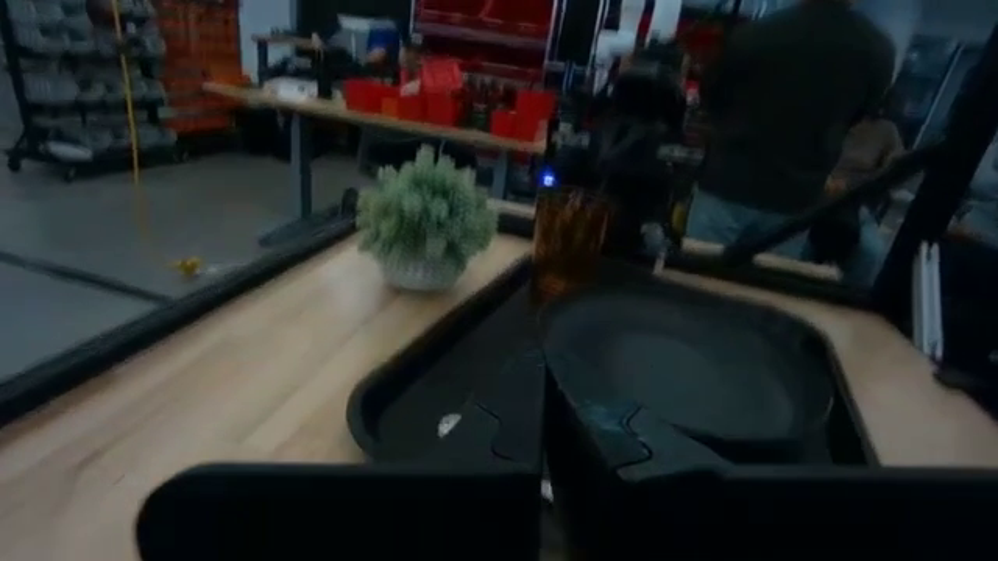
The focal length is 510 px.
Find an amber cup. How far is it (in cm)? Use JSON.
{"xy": [573, 211], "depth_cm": 55.8}
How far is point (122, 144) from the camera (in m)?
3.397
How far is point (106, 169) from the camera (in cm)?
333.5
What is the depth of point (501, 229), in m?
0.760
